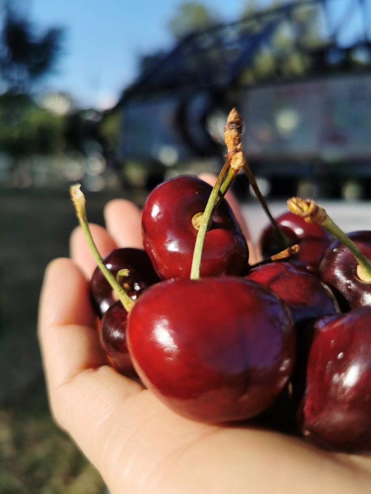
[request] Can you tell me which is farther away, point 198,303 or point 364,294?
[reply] Point 364,294 is further away.
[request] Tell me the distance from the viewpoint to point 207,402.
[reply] Roughly 4.7 inches from the viewpoint.
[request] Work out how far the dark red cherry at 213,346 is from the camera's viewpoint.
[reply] About 4.6 inches from the camera.
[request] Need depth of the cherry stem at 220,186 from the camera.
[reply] Around 5.3 inches.
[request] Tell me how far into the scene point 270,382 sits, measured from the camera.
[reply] Estimated at 4.7 inches.
